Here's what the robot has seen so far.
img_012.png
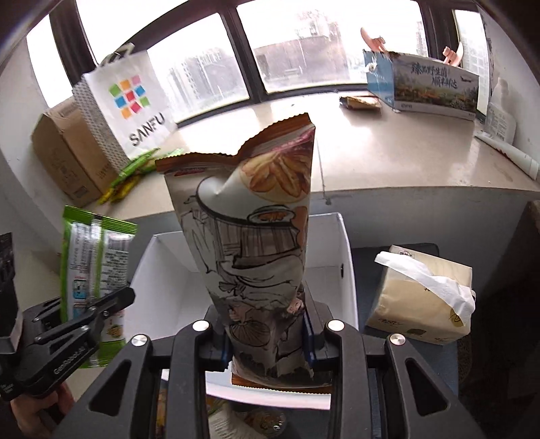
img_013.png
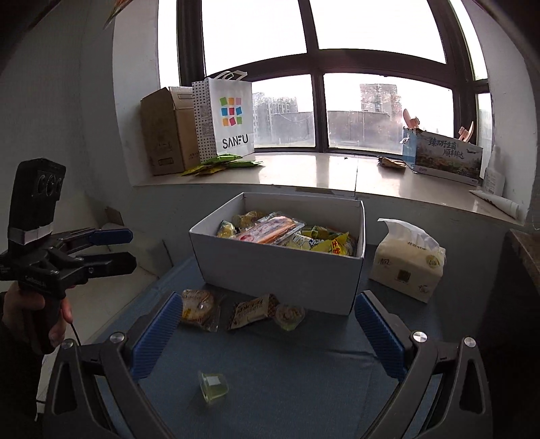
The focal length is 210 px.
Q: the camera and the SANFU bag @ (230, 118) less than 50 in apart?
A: yes
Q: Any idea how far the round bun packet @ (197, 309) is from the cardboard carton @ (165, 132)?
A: roughly 30.1 in
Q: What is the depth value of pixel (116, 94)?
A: Pixel (116, 94) sits about 23.0 in away.
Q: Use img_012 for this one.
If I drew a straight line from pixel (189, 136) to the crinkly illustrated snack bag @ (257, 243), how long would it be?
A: 25.7 in
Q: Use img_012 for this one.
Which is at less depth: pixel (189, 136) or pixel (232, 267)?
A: Pixel (232, 267) sits closer.
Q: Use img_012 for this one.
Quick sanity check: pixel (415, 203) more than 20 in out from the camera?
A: no
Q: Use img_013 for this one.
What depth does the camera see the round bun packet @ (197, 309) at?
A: The camera is 12.9 in from the round bun packet @ (197, 309).
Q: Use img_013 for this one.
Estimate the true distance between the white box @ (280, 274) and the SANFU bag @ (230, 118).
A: The distance is about 32.1 in.
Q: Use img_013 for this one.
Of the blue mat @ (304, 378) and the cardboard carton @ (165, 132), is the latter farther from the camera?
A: yes
